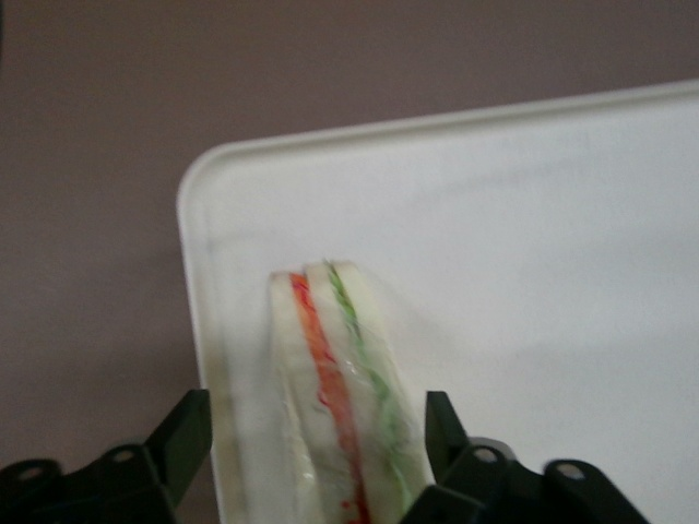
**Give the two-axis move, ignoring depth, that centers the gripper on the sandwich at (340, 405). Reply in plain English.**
Needs 0.7 centimeters to the right and 1.3 centimeters down to point at the sandwich at (340, 405).

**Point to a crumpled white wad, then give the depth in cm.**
This image doesn't seem to have a crumpled white wad in it.

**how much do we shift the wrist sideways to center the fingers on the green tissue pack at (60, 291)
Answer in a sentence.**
The camera can't see the green tissue pack from here.

